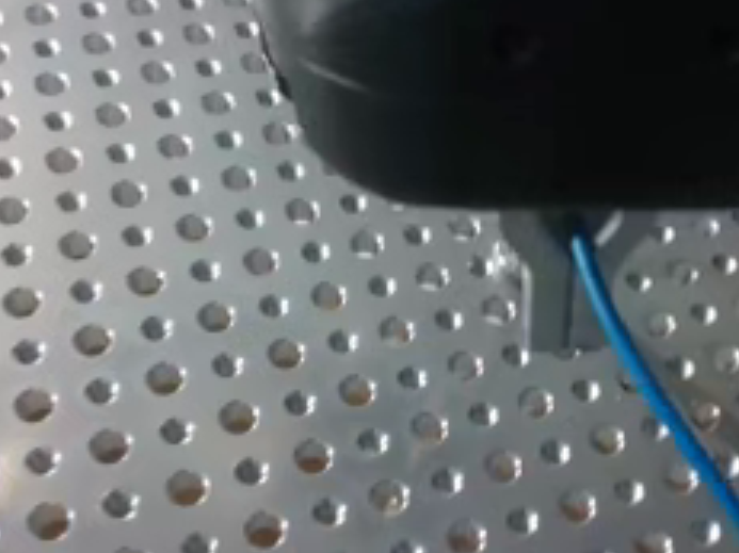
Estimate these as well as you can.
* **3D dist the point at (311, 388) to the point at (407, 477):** 3 cm
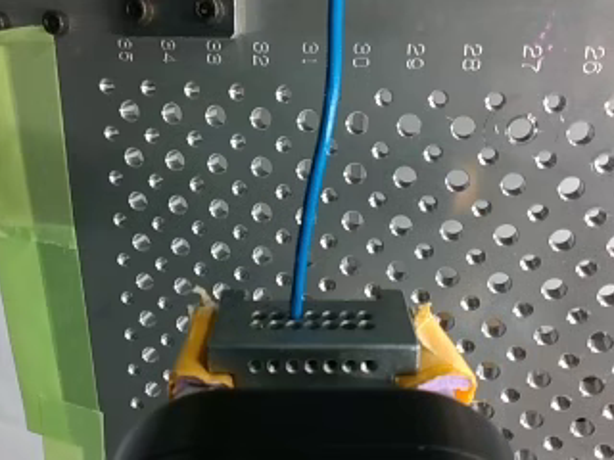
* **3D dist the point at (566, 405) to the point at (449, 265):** 8 cm
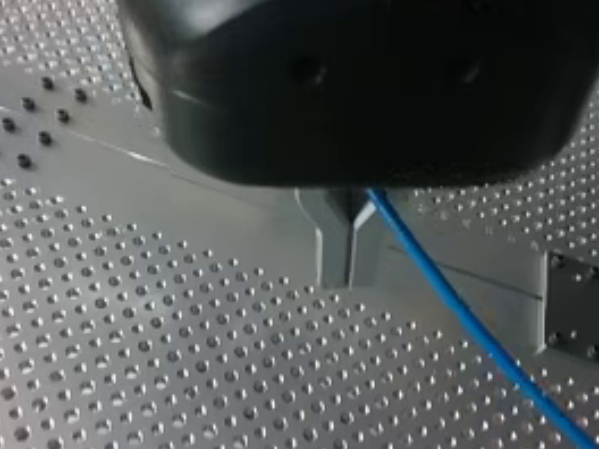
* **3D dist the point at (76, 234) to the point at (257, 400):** 18 cm
